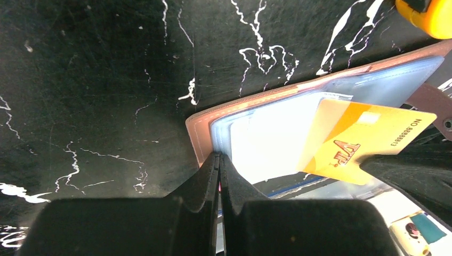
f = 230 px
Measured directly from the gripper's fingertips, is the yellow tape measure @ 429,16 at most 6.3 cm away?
No.

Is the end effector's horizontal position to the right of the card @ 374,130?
No.

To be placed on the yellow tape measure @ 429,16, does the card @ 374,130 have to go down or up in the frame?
Up.

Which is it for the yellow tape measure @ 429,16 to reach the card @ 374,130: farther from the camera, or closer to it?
Farther.

